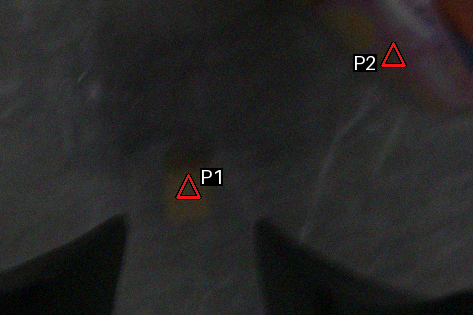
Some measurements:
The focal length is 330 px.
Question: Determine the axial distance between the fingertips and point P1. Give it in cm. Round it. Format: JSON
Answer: {"estimate_cm": 2}

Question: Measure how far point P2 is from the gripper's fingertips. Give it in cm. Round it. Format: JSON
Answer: {"estimate_cm": 10}

